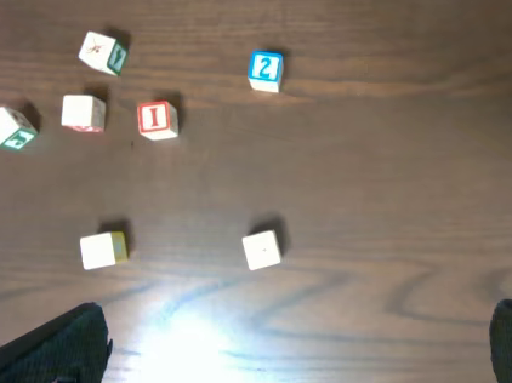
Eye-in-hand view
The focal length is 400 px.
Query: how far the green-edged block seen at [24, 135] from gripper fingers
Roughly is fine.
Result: It measures 0.42 m.
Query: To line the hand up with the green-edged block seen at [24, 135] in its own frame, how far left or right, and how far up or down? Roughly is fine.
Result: Move the gripper 0.28 m to the left and 0.05 m down.
